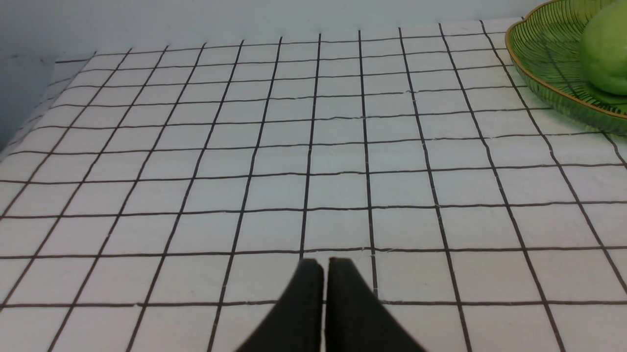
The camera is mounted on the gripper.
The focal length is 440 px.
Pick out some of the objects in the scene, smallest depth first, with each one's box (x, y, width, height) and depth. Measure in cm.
1. green round fruit: [580, 0, 47, 95], 37.6 cm
2. green plate: [506, 0, 121, 135], 47.8 cm

